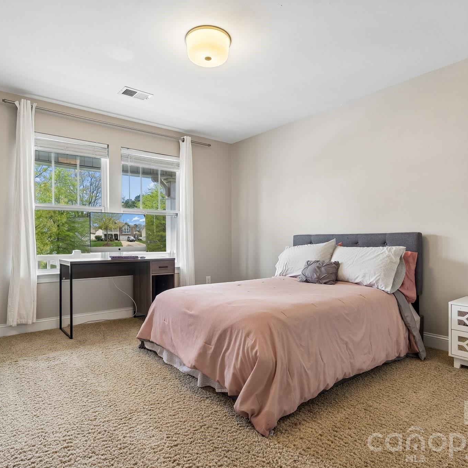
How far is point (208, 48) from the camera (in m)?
2.244
